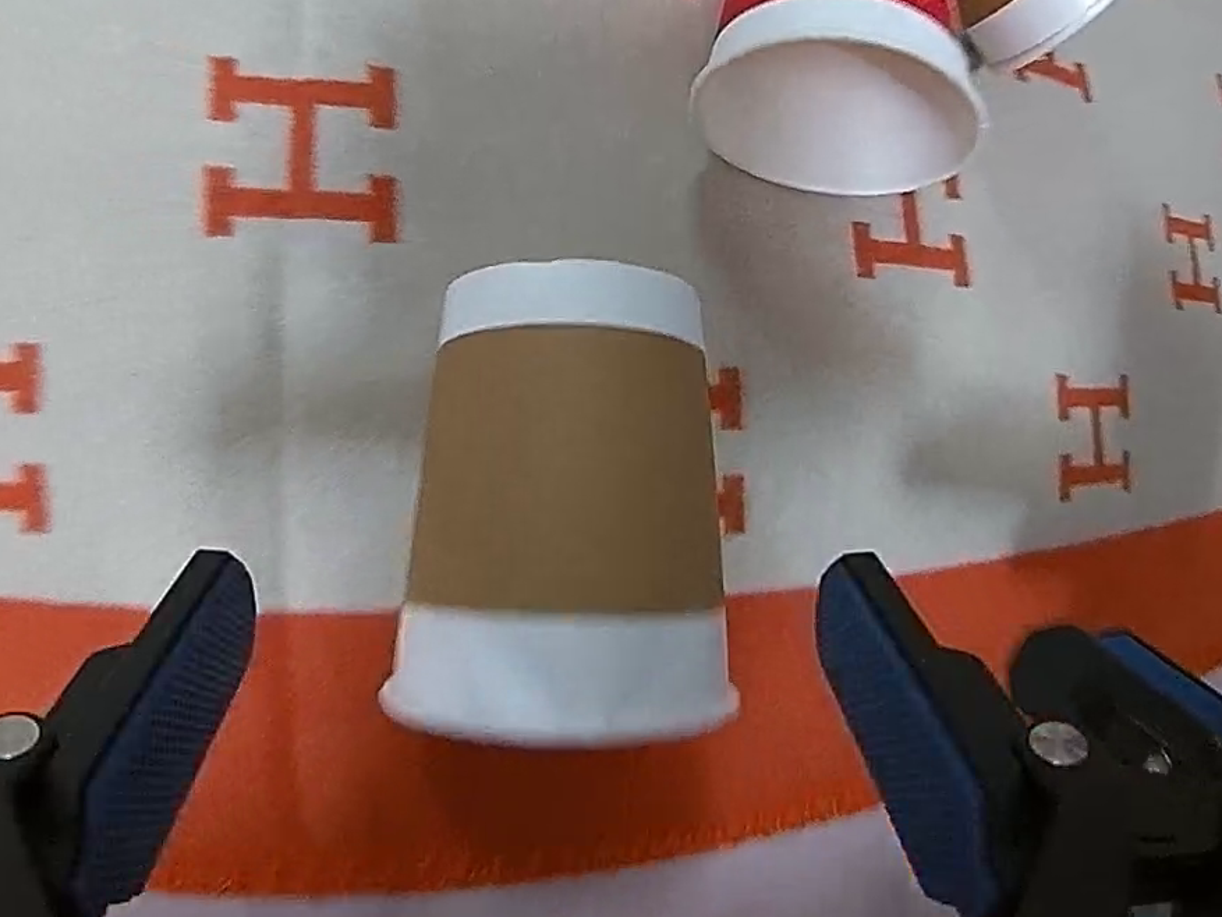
Query: If the image is split into two equal columns numbered 0 and 1 from the left, which holds the red paper cup at pixel 835,85, column 0 or column 1?
Result: Column 1
Query: Would turning the camera left swing it away from or toward the red paper cup at pixel 835,85?
Result: Away from
Query: Sorting by position in the frame with the highest in the image listed first, which of the brown cup at pixel 565,581 or the red paper cup at pixel 835,85 comes first?
Result: The red paper cup
Query: If this photo were flipped upside down, would the red paper cup at pixel 835,85 appear above the brown cup at pixel 565,581?
Result: No
